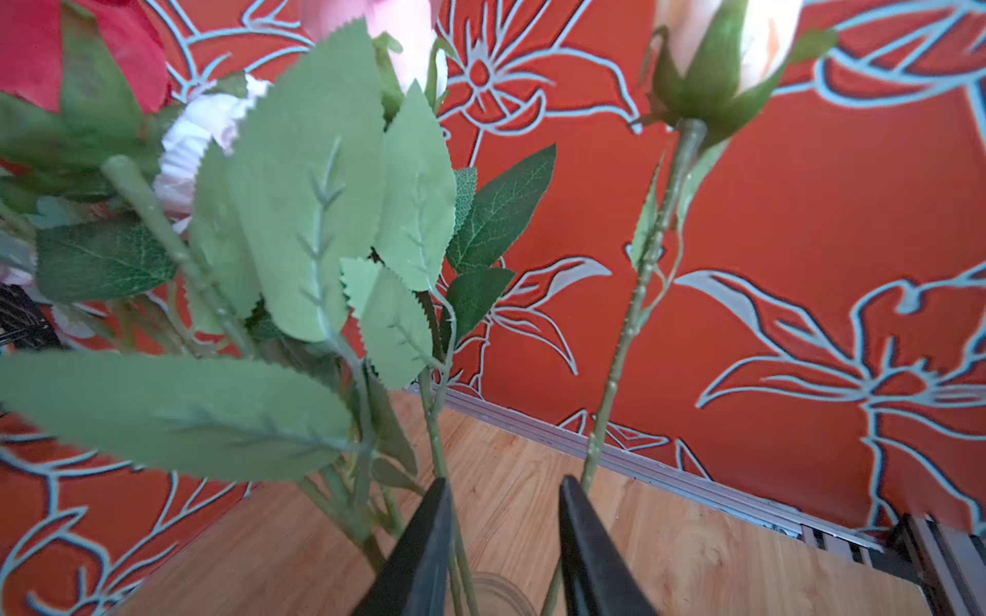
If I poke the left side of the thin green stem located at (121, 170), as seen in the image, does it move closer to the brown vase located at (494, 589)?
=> Yes
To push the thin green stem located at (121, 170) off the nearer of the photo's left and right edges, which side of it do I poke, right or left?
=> Right
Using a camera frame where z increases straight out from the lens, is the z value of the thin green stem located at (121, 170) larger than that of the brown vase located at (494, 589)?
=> No
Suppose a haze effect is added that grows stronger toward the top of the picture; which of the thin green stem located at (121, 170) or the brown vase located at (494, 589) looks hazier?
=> The thin green stem
